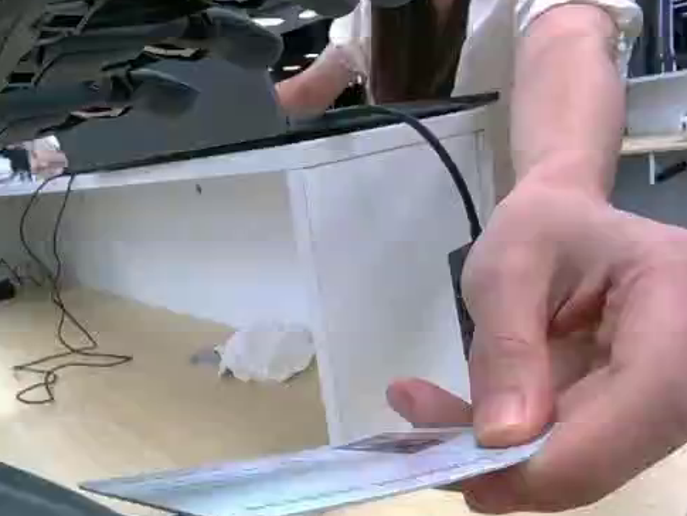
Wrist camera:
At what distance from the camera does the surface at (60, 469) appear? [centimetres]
About 48.8 cm.
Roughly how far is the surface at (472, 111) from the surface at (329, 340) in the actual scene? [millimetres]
About 206 mm.
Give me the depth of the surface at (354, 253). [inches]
About 16.6 in.
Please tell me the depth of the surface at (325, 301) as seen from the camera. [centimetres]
About 40.9 cm.
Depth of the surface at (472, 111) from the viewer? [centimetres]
About 47.6 cm.
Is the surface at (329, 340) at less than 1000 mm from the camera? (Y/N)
Y.
